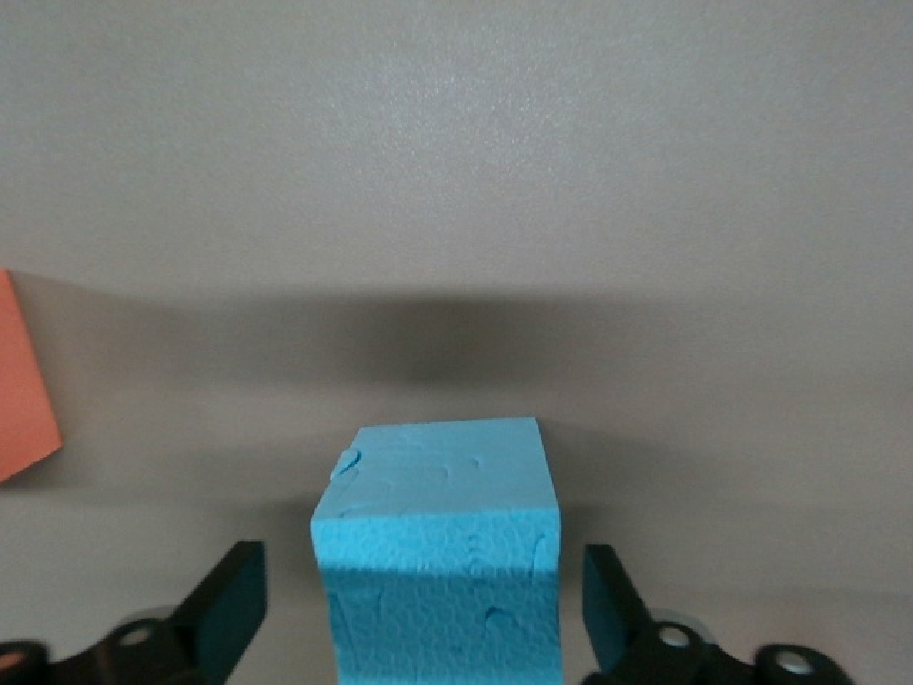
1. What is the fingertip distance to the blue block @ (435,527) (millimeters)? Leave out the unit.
42
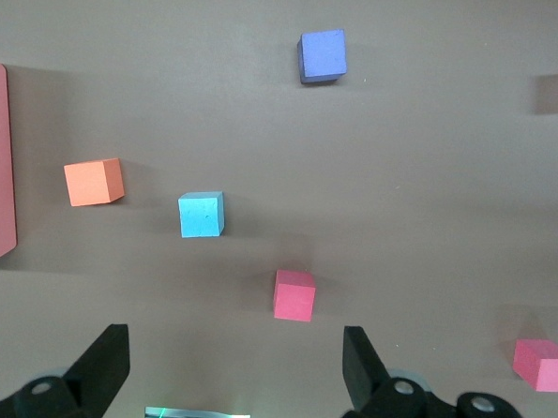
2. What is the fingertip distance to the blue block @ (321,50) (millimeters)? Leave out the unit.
439
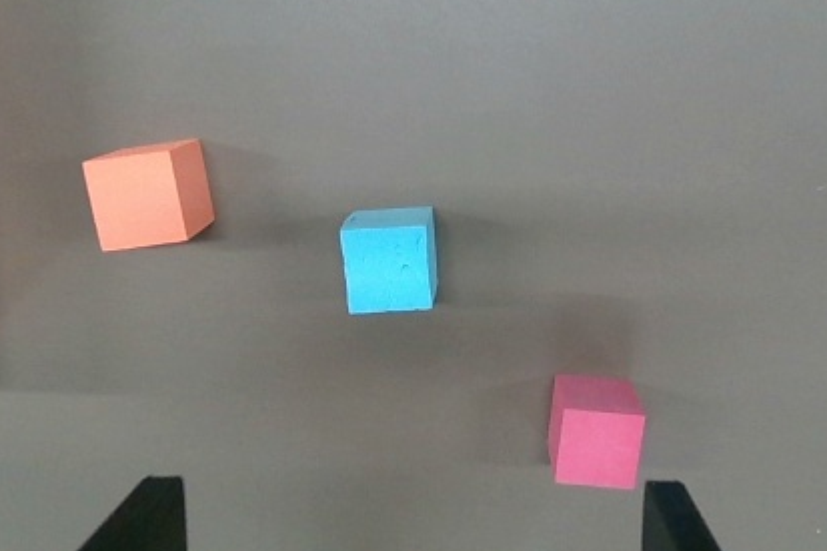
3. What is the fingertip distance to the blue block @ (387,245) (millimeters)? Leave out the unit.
358
